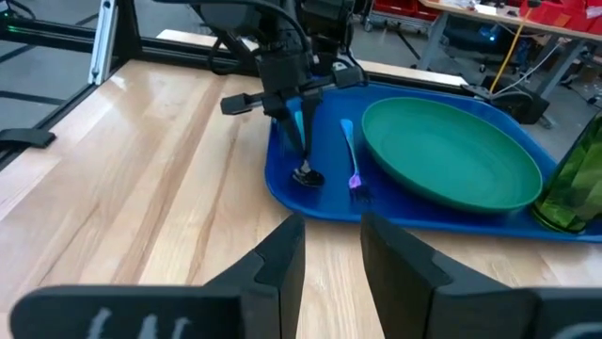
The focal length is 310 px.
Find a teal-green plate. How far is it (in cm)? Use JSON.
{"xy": [444, 152], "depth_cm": 45.8}
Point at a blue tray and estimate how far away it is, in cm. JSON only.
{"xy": [324, 202], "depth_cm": 34.6}
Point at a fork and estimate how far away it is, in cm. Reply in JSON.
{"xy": [358, 187], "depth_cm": 37.4}
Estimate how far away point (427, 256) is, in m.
0.070
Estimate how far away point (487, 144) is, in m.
0.464
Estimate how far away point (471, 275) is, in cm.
6.2
